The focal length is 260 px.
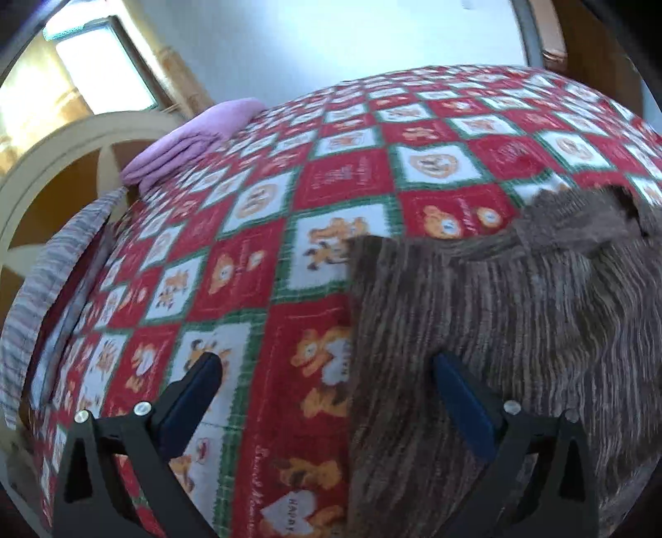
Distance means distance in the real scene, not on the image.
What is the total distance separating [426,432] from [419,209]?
0.499ft

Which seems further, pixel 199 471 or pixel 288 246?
pixel 288 246

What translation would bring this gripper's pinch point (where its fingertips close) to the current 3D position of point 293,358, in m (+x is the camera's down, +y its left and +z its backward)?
(0.007, 0.016, -0.005)

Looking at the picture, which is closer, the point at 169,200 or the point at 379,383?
the point at 379,383

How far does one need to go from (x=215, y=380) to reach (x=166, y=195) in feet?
2.099

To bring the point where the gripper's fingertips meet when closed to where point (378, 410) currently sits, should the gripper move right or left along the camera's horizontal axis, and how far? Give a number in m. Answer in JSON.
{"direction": "right", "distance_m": 0.025}

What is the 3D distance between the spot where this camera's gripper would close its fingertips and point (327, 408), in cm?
3.2

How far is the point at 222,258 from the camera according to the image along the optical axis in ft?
0.753

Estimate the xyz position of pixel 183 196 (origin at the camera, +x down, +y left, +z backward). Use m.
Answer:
(-0.178, 0.289, -0.448)

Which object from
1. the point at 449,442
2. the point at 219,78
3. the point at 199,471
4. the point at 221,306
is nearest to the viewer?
the point at 449,442

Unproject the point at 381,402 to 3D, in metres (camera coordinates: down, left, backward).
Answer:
(0.053, -0.026, -0.101)

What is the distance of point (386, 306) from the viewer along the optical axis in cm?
12.8

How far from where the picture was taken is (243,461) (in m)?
0.103

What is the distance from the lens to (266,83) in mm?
1331

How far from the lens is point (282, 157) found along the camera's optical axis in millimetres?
340

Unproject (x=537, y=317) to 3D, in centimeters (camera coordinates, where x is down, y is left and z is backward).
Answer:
(1.8, -10.7, -9.2)

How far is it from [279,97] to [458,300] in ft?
6.204

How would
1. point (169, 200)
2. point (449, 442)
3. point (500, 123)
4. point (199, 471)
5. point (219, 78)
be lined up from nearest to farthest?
point (449, 442)
point (199, 471)
point (500, 123)
point (169, 200)
point (219, 78)

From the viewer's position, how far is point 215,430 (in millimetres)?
120

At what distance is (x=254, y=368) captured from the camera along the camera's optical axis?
13.9 cm

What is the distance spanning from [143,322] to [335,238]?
22.3 cm

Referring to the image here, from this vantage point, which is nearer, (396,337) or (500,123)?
(396,337)

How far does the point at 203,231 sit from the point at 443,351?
11.52 inches

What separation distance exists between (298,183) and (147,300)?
0.224 metres

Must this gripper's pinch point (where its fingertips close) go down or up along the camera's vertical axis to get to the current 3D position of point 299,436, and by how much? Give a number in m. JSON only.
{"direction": "down", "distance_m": 0.040}

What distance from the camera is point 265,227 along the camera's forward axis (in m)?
0.230

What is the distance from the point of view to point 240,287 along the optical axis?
191mm
